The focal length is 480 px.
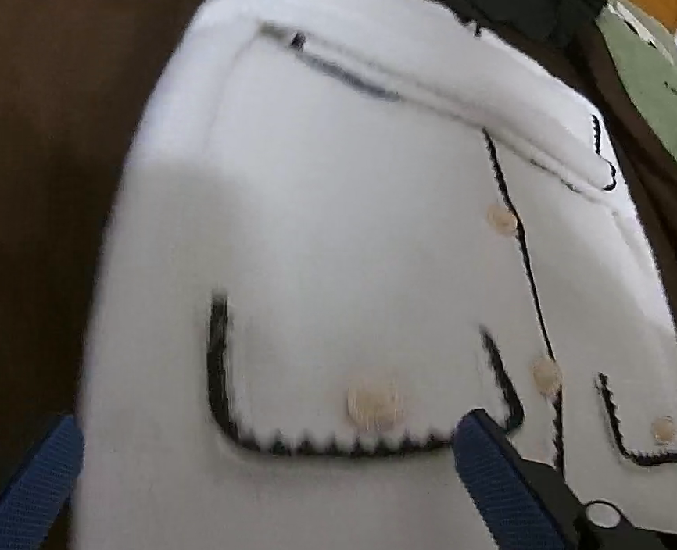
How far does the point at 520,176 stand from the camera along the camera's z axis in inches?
12.77

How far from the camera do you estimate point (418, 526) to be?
0.492 feet

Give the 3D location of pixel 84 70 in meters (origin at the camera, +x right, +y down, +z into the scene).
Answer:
(-0.123, -0.104, 0.199)

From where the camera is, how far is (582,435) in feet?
0.72

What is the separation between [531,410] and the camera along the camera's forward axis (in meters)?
0.21

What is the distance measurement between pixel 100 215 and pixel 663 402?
363 millimetres

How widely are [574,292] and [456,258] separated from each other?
0.10m

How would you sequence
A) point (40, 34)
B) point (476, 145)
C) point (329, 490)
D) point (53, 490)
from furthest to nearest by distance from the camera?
1. point (476, 145)
2. point (40, 34)
3. point (329, 490)
4. point (53, 490)

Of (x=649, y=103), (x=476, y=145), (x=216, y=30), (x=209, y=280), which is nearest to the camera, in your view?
(x=209, y=280)

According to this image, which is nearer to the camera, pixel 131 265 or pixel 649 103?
pixel 131 265

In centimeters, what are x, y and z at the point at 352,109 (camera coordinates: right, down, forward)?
(1.0, -9.6, 26.9)

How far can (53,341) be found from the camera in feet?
0.44

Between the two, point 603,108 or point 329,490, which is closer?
point 329,490

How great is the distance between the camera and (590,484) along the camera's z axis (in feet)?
0.68

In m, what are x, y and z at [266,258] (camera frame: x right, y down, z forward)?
(-0.027, -0.006, 0.182)

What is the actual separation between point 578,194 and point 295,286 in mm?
303

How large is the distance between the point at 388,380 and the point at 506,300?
97 mm

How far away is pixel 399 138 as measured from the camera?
0.28m

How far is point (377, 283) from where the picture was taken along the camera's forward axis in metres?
0.20

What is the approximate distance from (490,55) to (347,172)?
284 millimetres

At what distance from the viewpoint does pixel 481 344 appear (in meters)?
0.21

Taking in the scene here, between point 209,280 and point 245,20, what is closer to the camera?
point 209,280

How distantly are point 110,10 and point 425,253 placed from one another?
0.762ft
